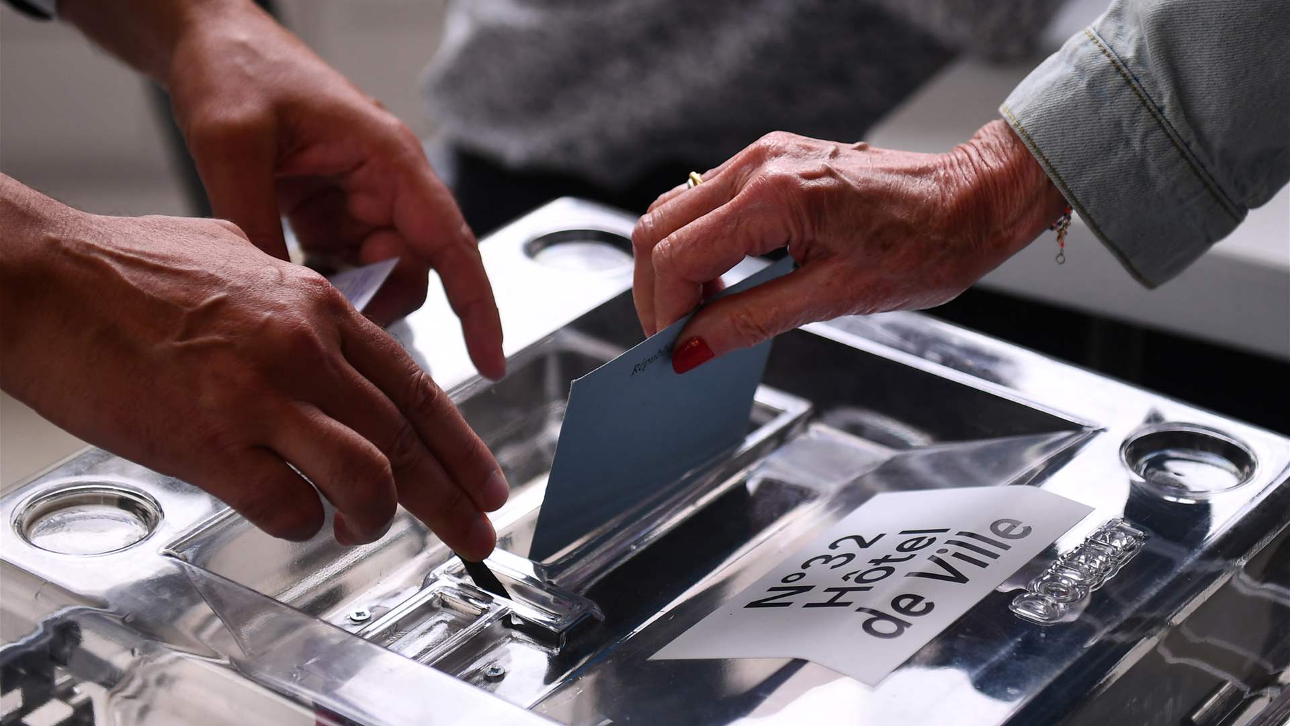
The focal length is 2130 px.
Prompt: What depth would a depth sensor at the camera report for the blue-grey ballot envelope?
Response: About 69.6 cm.

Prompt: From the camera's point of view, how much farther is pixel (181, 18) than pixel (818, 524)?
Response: 12.7 cm more distance.

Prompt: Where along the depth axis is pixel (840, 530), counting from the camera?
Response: I'd estimate 70.3 cm.

